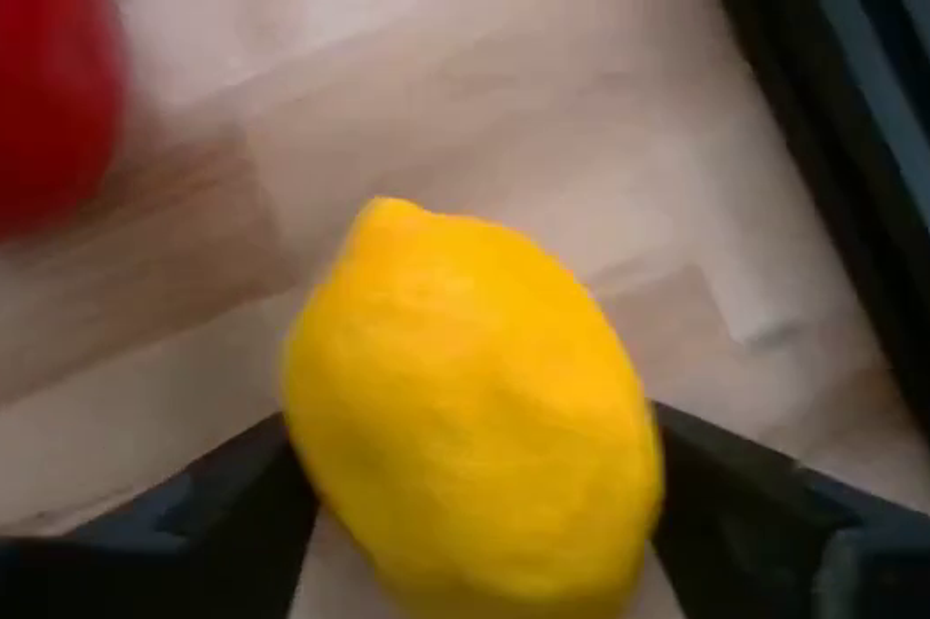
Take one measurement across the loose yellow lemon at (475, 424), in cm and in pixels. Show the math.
Physical size ≈ 5.0 cm
Opposite edges: (339, 522), (611, 327)
Size in the image = sqrt((611 - 339)^2 + (522 - 327)^2) = 335 px
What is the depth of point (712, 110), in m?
0.116
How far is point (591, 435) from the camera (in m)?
0.078
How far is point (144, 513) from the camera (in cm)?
6.3
